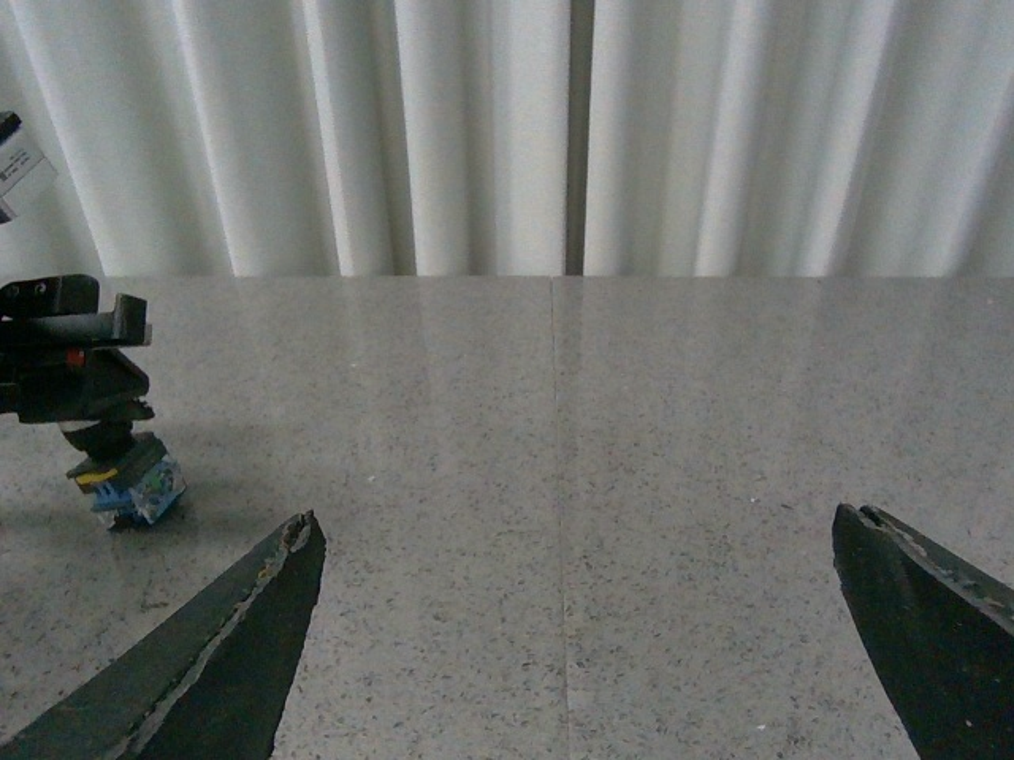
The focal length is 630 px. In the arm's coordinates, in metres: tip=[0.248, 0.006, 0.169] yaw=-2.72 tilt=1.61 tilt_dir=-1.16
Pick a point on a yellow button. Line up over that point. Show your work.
Yellow button: pixel (130, 485)
Where the gripper would land: below the image
Gap right in the image ≈ -0.199 m
Gap up in the image ≈ 0.175 m
Image right, in the arm's axes = (cos(yaw), sin(yaw)) = (cos(-2.72), sin(-2.72)) = (-0.912, -0.409)
Image up, in the arm's axes = (-sin(yaw), cos(yaw)) = (0.409, -0.912)
Move = gap right * image right + gap up * image up = -0.199 * (-0.912, -0.409) + 0.175 * (0.409, -0.912) = (0.253, -0.078) m
Target = tip + move = (0.248, 0.006) + (0.253, -0.078) = (0.501, -0.072) m
Distance to move = sqrt(0.253^2 + (-0.078)^2) = 0.265 m
Lined up before moving (within 0.02 m)? 0.265 >= 0.02, so no
